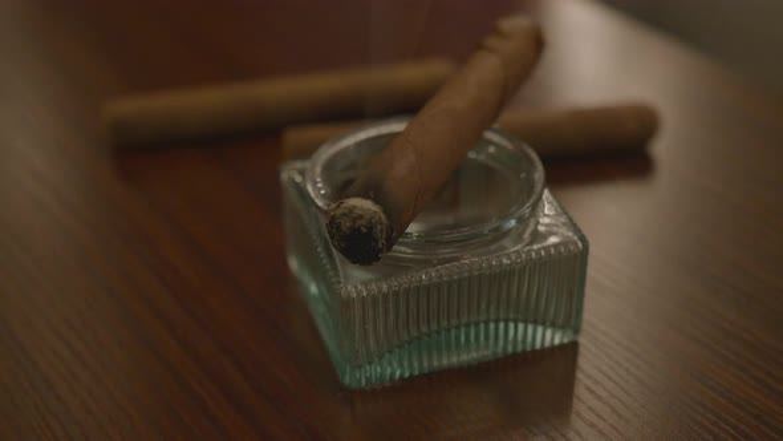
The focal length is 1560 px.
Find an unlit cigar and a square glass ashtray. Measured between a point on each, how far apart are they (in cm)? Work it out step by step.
Unlit cigar: pixel (527, 130), depth ≈ 54.4 cm
Square glass ashtray: pixel (439, 264), depth ≈ 43.3 cm
Offset in the image plane ≈ 5.5 cm
Depth offset = 54.4 − 43.3 = 11.1 cm
Distance = √(offset in the image plane² + depth offset²) = √(5.5² + 11.1²) = 12.4 cm
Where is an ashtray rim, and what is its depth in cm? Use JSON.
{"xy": [441, 235], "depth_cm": 42.7}
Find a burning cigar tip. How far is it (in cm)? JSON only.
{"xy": [358, 230], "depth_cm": 40.7}
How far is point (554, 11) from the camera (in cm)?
68.1
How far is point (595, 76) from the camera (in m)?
0.620
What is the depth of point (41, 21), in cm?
67.1
